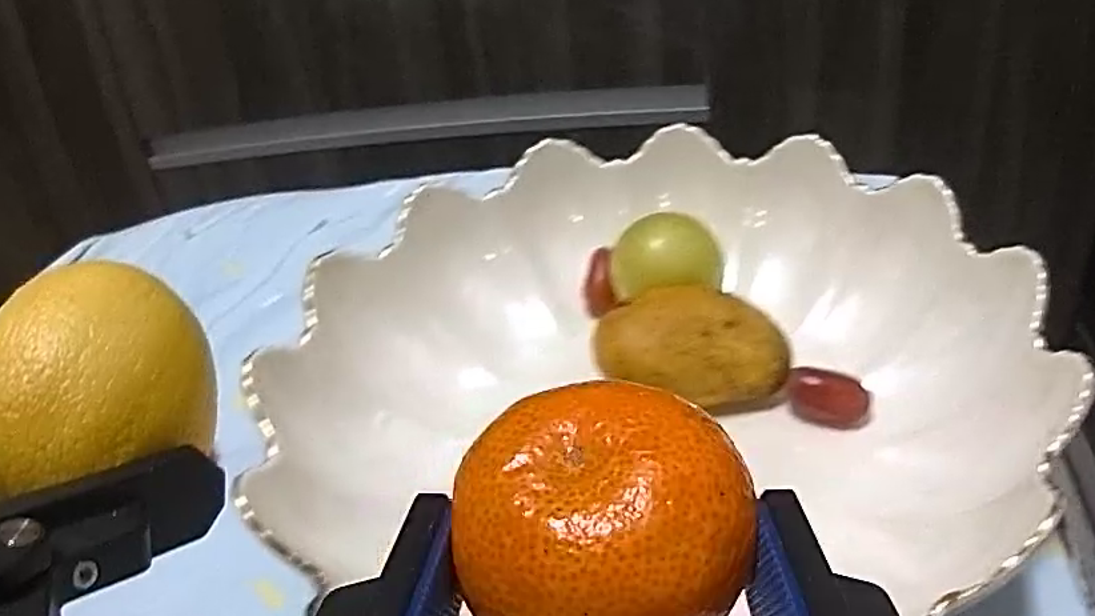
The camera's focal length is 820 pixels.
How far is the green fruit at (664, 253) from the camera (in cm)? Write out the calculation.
Real span ≈ 4.7 cm
Edge pixels: (610, 260), (719, 246)
Span in the image = sqrt((719 - 610)^2 + (260 - 246)^2) = 110 px
Depth = focal length * real span / span in the image = 820 * 4.7 / 110 = 35.0 cm
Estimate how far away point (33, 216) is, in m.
0.841
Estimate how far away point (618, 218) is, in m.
0.387
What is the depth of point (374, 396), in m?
0.317
